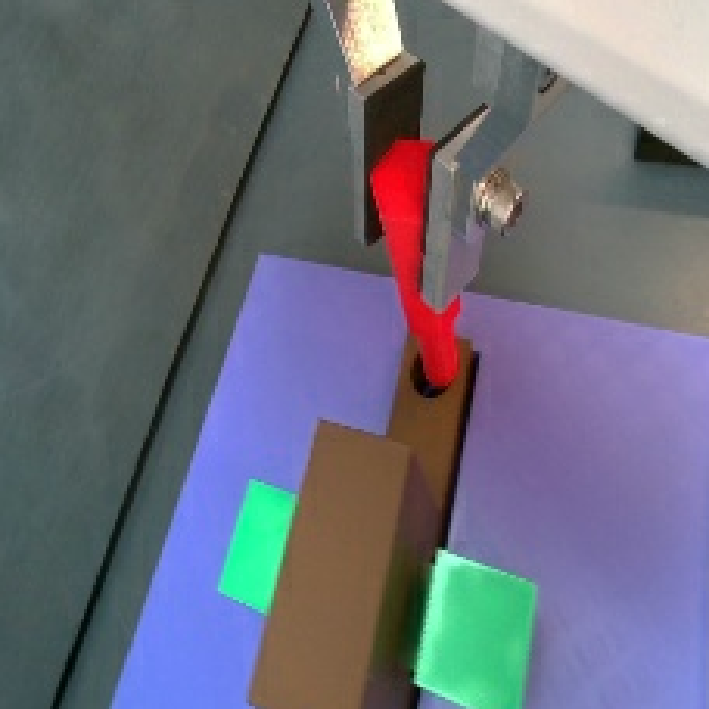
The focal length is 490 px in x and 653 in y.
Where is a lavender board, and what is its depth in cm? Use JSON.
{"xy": [589, 464], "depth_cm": 20.2}
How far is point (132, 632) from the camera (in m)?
0.280
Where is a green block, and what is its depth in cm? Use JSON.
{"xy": [474, 654], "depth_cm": 14.0}
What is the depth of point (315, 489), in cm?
14.1
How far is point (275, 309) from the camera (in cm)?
26.5
